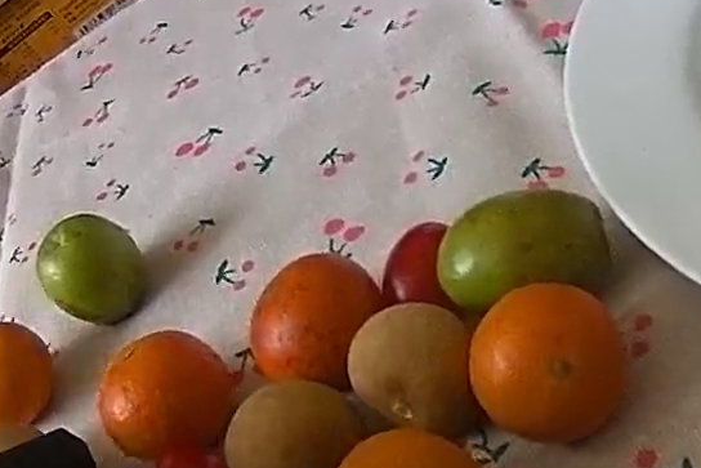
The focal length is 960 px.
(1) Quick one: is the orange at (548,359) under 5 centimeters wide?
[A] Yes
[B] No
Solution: [A]
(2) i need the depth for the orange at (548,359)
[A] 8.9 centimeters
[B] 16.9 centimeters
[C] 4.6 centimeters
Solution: [B]
